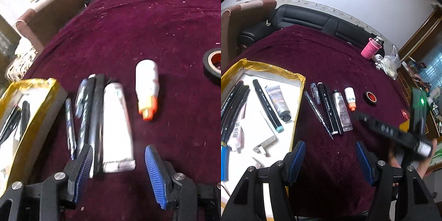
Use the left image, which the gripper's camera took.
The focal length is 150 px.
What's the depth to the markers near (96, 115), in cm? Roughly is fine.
17 centimetres
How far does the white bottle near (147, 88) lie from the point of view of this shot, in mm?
153 millimetres
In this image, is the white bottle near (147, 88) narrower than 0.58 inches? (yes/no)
No
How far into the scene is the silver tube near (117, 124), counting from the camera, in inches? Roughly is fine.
6 inches
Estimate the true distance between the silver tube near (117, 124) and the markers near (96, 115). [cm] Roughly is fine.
3 centimetres
